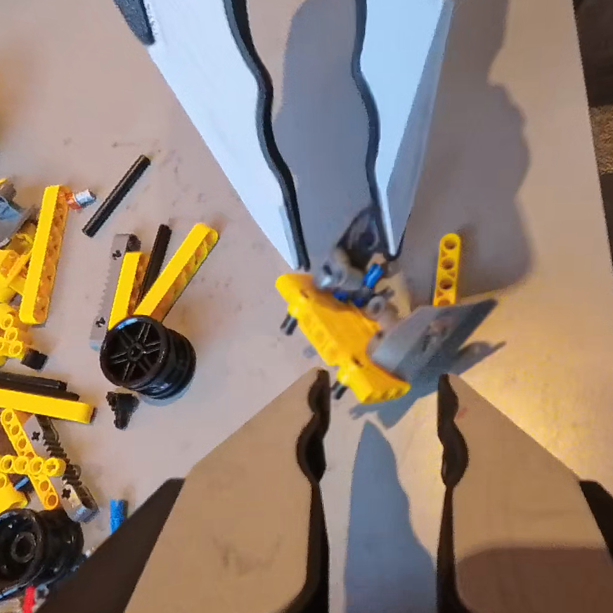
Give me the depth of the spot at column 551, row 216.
19.1 centimeters.
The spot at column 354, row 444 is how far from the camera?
18.5 centimeters.
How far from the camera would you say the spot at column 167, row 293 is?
24.0 centimeters.
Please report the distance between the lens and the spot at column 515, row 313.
18.1 centimeters.
